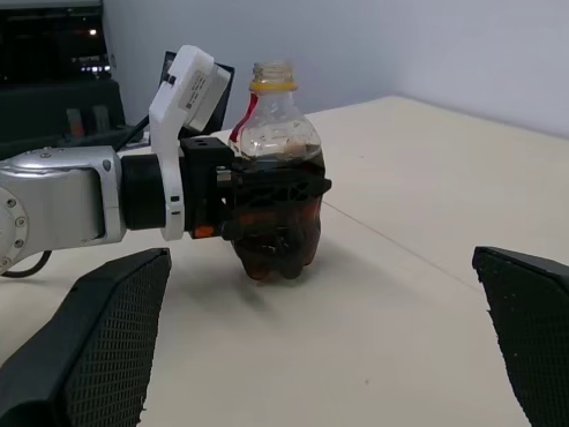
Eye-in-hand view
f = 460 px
Depth reading at the uncapped bottle at column 281, row 252 (centimeters)? Don't use digits.
Thirty-two centimetres.
Estimate the camera's range to the point at column 73, row 187. Report lengths in centimeters. Don't use digits.
Twenty-five centimetres.
Looking at this photo, would you say the point at column 12, row 301 is nearer to the camera than the point at column 171, row 205? Answer yes or no.
No.
Depth-wise, which is further back, the point at column 366, row 364 or the point at column 545, row 351?
The point at column 366, row 364.
I want to know how far the point at column 113, row 177 is from the camera. Report lengths in centimeters. Don't use digits.
Twenty-six centimetres.
Where along the depth axis is the point at column 147, row 226, counting from the camera (centimeters)? Don't use digits.
Twenty-eight centimetres.
What's the straight distance from the point at column 171, row 205 over to the uncapped bottle at column 281, row 252 (centimeters)? Don't use digits.
Nine centimetres.
Give the 3D distance separating the point at column 113, row 177 and the point at column 545, row 351. Report lengths in centimeters. Don't use digits.
Twenty-three centimetres.
